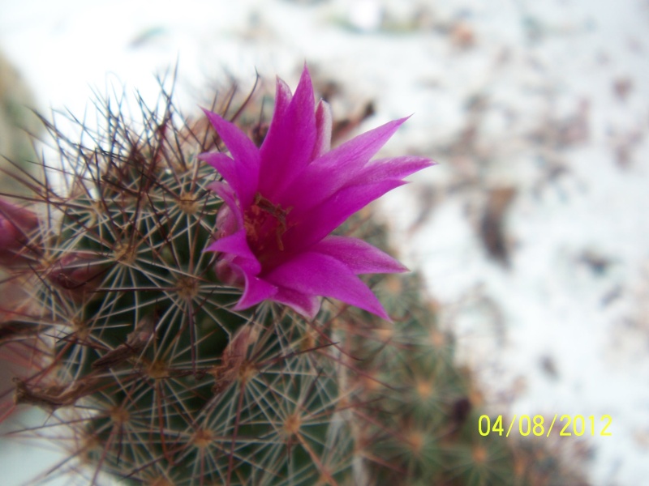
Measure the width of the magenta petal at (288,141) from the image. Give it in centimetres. Something like 0.5 centimetres.
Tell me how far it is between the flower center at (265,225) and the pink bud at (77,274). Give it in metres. My estimate is 0.023 metres.
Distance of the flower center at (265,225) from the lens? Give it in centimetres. Maybe 9.9 centimetres.
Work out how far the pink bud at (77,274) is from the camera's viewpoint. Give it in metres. 0.100 metres from the camera.
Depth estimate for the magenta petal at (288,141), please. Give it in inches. I'd say 3.7 inches.
